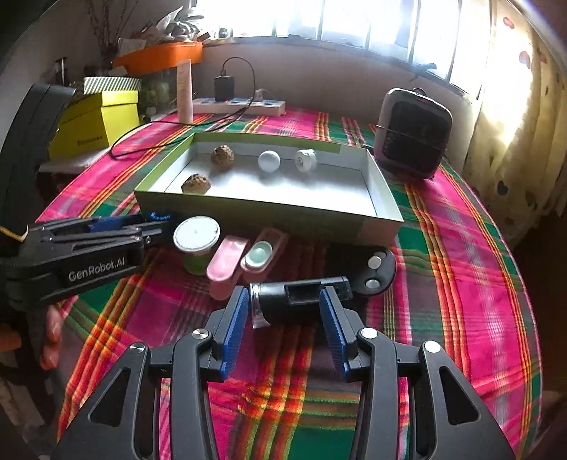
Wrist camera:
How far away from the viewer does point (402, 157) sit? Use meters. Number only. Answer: 0.286
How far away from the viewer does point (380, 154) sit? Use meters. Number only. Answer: 0.303
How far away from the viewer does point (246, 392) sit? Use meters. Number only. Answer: 0.103
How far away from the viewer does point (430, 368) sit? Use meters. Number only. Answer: 0.052
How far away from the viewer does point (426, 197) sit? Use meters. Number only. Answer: 0.265
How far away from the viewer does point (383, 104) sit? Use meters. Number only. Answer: 0.261
